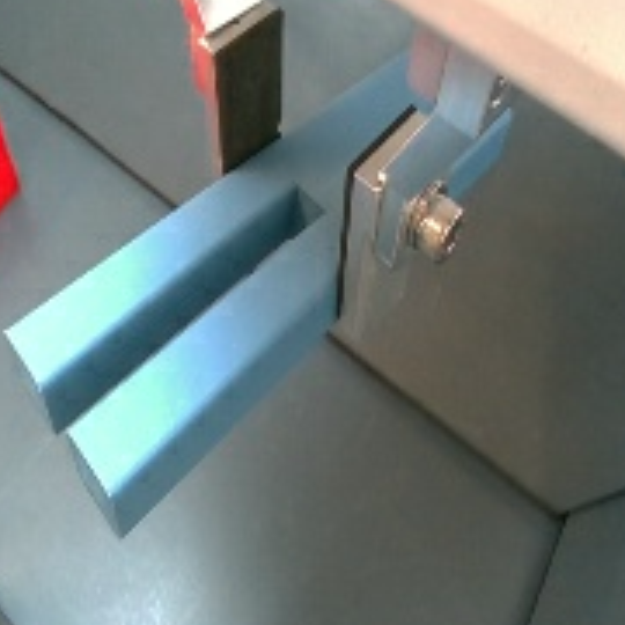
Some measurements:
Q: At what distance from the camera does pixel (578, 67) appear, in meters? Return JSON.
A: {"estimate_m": 0.07}
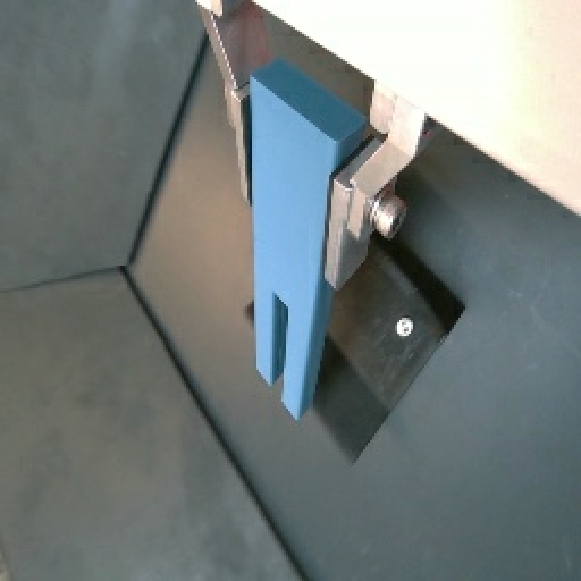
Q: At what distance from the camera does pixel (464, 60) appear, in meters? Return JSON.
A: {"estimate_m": 0.06}
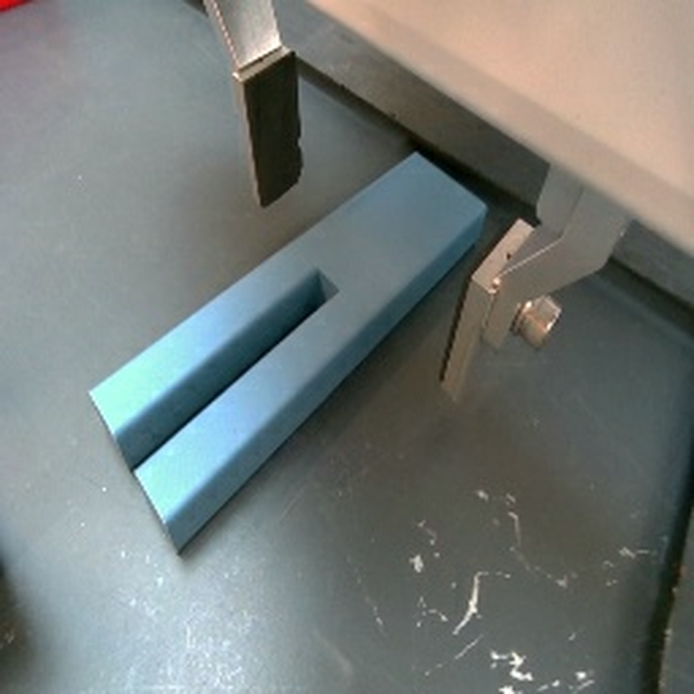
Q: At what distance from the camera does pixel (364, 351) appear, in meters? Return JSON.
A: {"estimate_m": 0.14}
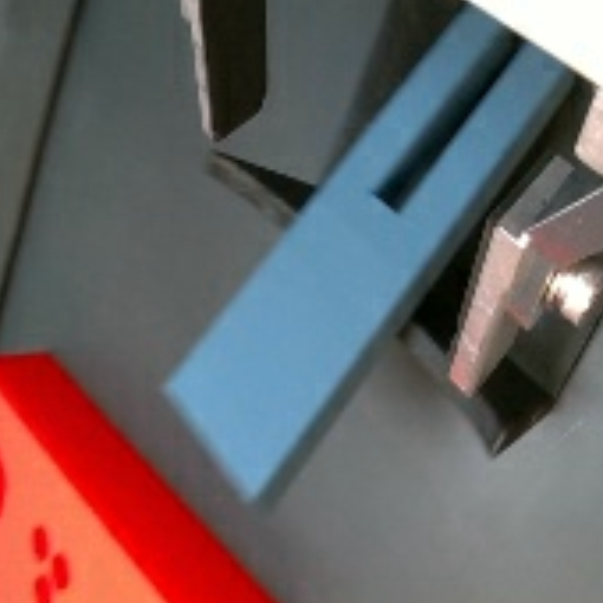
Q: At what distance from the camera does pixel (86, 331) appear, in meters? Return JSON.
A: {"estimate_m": 0.35}
